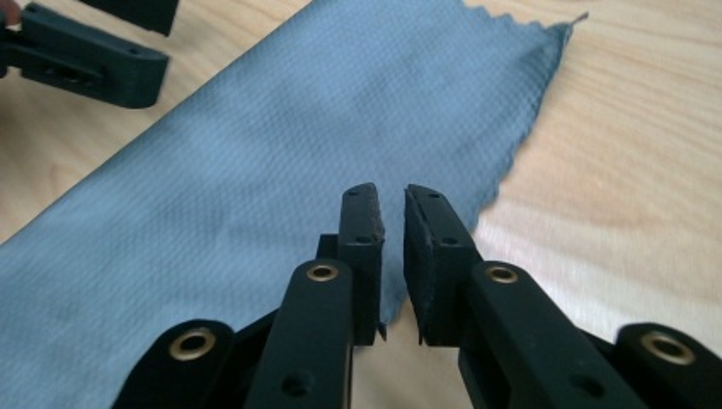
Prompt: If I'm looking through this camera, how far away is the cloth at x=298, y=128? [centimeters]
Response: 15.6 centimeters.

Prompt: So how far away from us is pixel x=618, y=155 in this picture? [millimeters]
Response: 134 millimeters.

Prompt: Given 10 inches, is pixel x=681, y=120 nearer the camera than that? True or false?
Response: True.

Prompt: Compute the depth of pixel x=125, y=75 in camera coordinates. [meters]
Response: 0.127 meters.

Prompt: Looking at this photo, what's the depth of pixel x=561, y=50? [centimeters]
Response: 15.7 centimeters.

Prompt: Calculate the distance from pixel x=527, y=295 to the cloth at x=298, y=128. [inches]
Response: 4.7 inches.

